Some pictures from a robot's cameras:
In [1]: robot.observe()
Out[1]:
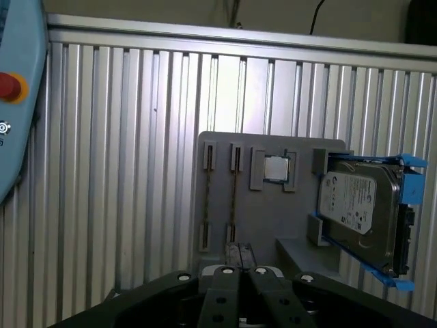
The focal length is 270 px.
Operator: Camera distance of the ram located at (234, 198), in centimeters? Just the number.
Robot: 36.6
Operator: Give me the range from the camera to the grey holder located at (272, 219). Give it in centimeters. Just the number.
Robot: 37.6
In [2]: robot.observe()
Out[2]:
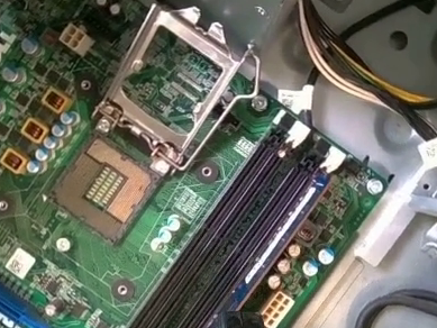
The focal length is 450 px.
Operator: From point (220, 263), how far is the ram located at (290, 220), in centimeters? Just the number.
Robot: 4.1
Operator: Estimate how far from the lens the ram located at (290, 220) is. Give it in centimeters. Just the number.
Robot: 21.0
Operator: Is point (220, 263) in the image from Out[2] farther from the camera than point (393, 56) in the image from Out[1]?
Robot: No
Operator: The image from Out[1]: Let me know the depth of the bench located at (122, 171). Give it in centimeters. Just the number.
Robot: 36.9
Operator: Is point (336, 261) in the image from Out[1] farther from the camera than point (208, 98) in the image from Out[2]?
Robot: Yes
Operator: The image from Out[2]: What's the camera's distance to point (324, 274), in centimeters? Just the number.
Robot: 23.5
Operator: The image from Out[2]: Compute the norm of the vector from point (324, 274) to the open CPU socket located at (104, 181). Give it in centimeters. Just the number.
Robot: 12.5
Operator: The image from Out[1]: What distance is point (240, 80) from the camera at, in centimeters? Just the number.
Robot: 37.0
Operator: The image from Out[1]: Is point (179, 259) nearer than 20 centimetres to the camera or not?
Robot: No
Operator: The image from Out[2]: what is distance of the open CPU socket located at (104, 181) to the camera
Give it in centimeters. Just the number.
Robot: 22.4
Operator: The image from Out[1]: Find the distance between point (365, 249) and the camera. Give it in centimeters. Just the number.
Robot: 26.7
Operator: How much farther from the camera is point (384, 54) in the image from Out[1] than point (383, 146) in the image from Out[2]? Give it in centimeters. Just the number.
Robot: 14.0
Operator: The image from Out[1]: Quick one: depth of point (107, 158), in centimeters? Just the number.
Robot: 36.7
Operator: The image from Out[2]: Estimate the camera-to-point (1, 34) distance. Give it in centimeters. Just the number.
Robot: 22.4
